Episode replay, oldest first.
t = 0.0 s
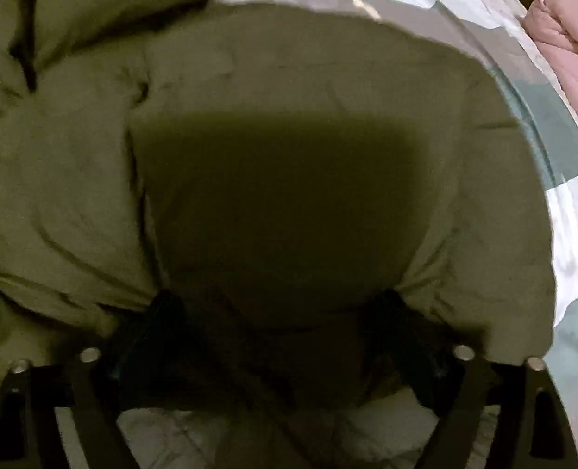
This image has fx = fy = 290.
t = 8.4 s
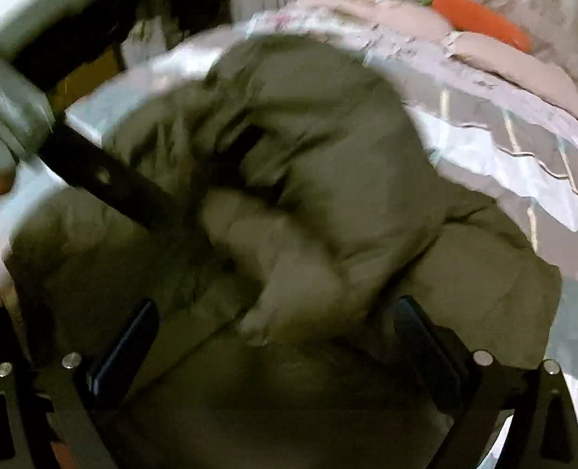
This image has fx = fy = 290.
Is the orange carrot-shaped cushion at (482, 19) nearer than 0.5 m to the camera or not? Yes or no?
no
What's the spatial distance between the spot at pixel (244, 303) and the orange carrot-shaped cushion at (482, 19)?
Somewhere around 1.392 m.
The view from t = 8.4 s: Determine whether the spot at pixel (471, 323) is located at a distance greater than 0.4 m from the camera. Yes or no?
no
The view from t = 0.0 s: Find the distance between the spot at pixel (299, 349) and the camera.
I'd estimate 0.108 m.
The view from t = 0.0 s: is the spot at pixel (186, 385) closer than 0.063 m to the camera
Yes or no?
no
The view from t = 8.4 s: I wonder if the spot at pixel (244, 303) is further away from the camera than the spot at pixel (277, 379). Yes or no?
yes
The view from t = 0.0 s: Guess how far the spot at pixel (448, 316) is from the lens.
0.110 m from the camera.
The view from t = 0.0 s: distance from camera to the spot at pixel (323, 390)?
About 0.105 m from the camera.
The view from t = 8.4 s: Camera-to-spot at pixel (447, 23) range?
It's about 0.815 m away.
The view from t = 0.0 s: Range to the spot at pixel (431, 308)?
0.112 m.
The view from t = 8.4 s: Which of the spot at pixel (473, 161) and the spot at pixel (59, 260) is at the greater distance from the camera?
The spot at pixel (473, 161) lies farther out.
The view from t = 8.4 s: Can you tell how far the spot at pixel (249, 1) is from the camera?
About 1.230 m.
